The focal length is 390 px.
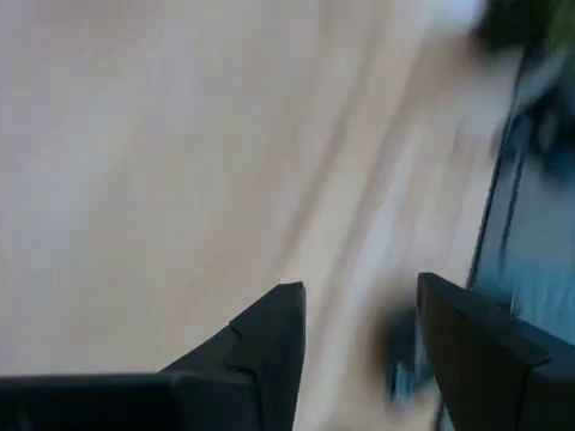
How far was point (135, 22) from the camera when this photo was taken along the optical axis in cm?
21.6

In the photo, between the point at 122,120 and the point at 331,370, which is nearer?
the point at 122,120

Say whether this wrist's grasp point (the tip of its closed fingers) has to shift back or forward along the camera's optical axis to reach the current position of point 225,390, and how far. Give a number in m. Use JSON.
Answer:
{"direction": "back", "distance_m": 0.060}

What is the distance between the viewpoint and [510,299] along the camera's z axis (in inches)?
14.52

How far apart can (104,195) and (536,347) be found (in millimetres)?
194

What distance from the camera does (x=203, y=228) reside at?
0.751ft

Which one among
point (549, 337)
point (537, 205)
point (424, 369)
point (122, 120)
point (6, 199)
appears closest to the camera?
point (549, 337)

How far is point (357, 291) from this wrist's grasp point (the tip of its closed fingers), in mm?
200

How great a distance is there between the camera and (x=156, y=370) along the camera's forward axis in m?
0.21

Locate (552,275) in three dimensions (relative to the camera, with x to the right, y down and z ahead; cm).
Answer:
(30.5, 7.0, 41.7)

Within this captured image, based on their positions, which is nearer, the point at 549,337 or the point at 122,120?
the point at 549,337

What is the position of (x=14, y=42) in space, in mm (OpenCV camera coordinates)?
(-121, -77, 184)

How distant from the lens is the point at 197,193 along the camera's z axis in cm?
22.9

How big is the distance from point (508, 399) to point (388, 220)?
0.28 m

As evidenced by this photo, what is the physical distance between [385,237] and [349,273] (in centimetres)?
5.3

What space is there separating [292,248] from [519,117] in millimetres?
428

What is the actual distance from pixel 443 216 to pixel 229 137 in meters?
0.25

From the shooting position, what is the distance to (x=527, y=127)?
50.3 centimetres

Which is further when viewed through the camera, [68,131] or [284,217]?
[284,217]

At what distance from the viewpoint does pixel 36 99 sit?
7.34 inches

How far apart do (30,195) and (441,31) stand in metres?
0.41

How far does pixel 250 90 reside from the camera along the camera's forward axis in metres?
0.26

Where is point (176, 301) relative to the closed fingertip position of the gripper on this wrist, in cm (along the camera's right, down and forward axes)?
(-8.0, 2.7, 10.8)

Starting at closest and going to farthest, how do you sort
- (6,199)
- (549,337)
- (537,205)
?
(549,337) → (6,199) → (537,205)

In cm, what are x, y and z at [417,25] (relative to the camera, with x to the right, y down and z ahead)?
(13.2, -19.3, 38.3)

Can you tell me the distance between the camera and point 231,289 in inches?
9.32

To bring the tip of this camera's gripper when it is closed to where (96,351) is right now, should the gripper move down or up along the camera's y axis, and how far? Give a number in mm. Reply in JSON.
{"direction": "down", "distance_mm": 45}
